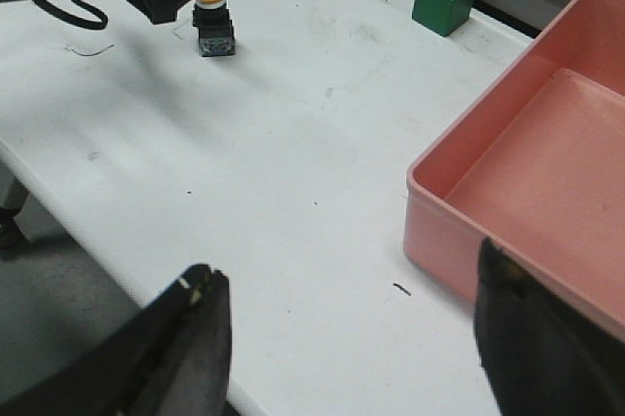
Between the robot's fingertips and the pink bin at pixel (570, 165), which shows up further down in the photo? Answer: In the photo, the robot's fingertips appear further down.
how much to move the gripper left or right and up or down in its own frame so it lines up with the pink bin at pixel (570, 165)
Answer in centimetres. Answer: You'd move 20.5 cm to the right and 11.9 cm down.
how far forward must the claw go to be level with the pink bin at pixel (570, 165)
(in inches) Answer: Approximately 14.6 in.
